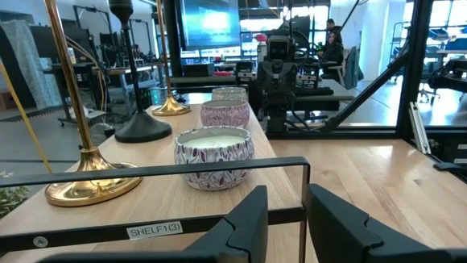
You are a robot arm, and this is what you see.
Tell me how to nudge the arm so it's aiming right at the brass candlestick located at <74, 194>. Round it.
0.14 m to the left; 0.04 m down
side-to-side offset of the black candlestick located at <143, 129> from fingertips
Round it.
0.15 m to the left
i need the depth for the black candlestick located at <143, 129>
Round it.
0.31 m
Left/right offset of the small patterned candle cup located at <222, 113> with respect to the end effector? Round it.
0.06 m to the left
